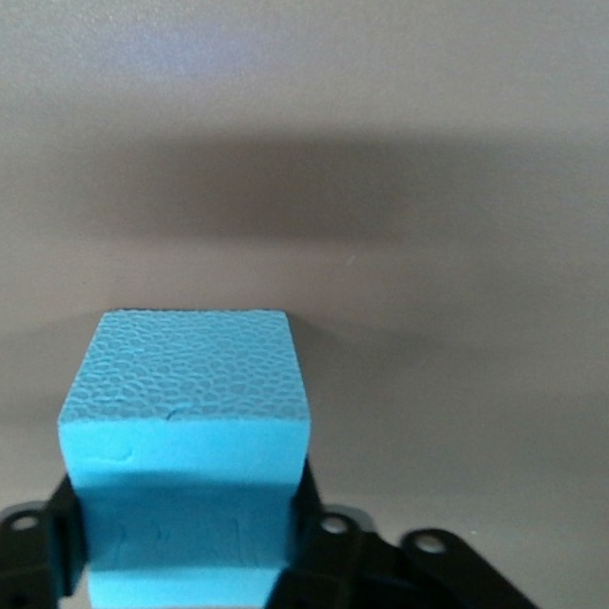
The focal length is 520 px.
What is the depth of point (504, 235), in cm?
16.5
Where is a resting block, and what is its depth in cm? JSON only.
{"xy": [183, 423], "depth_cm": 11.5}
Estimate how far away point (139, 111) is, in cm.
15.2
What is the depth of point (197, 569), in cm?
13.2
